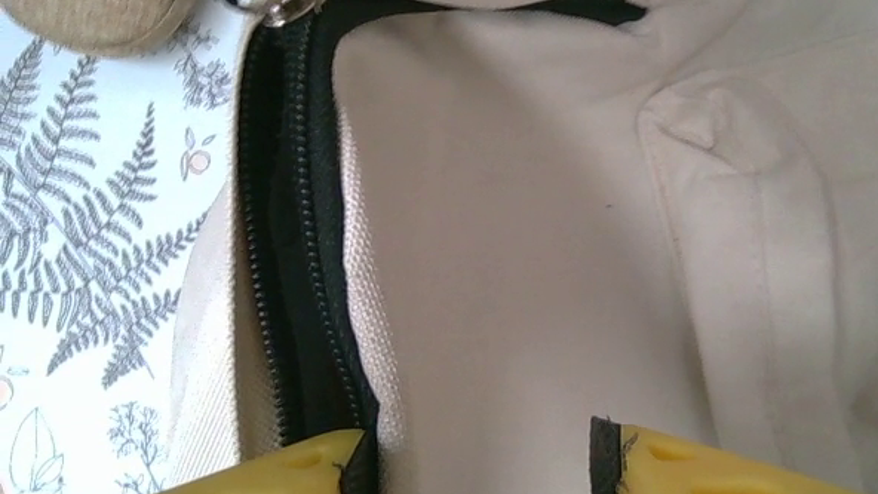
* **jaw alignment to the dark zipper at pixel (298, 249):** 31mm left, 29mm up
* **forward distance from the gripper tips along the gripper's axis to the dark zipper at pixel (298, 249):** 16mm
